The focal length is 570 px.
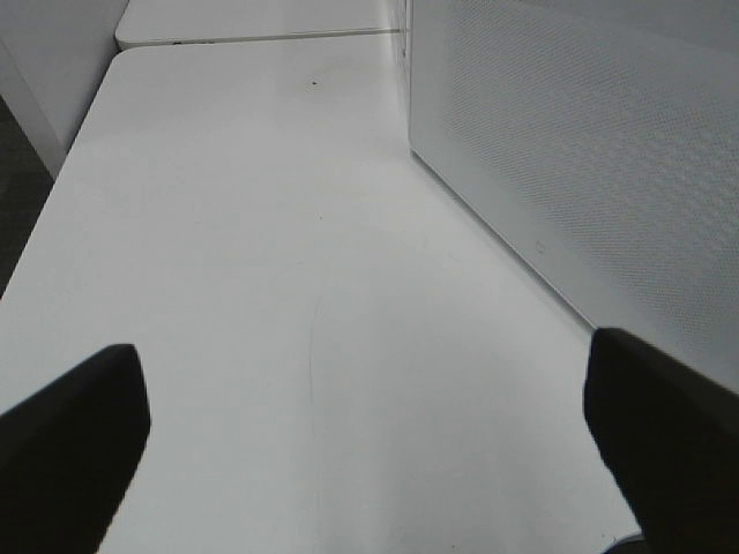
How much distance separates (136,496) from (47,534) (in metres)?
0.296

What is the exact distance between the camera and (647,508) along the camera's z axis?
0.101 m

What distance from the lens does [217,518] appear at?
33.6 cm

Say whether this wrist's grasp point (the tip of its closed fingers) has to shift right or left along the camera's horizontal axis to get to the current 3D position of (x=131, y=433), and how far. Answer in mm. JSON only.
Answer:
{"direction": "left", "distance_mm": 47}

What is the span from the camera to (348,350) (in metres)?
0.407

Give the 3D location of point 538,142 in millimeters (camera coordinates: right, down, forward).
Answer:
(111, -71, 372)

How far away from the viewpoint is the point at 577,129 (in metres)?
0.335

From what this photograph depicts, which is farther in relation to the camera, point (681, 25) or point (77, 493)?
point (681, 25)

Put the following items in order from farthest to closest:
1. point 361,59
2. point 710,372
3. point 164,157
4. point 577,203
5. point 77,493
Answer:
point 361,59, point 164,157, point 577,203, point 710,372, point 77,493

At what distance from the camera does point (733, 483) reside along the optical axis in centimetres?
7.8

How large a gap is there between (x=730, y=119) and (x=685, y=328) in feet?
0.413

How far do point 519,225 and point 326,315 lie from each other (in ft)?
0.538

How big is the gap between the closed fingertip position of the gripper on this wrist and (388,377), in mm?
276

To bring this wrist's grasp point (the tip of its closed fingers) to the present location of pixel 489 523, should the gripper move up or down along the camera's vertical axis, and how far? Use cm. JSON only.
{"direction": "down", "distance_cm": 12.3}

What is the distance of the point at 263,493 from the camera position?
34.4 cm

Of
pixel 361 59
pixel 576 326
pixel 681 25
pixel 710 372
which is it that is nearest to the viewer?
pixel 681 25

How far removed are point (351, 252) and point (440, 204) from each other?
0.093m

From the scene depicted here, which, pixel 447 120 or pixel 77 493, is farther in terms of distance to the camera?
pixel 447 120

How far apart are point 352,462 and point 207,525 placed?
0.091 meters

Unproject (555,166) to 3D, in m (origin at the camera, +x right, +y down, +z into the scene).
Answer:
(0.121, -0.054, 0.366)

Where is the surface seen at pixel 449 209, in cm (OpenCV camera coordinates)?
(7.2, -3.7, 49.5)

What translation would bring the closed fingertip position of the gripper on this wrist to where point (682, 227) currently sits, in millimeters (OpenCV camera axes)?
(162, -44, 175)

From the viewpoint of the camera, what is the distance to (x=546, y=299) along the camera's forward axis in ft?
1.397

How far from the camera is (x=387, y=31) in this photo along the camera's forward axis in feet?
2.319

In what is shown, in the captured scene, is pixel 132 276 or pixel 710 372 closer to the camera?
pixel 710 372

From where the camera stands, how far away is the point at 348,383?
0.390 m

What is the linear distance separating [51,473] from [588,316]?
0.378 m
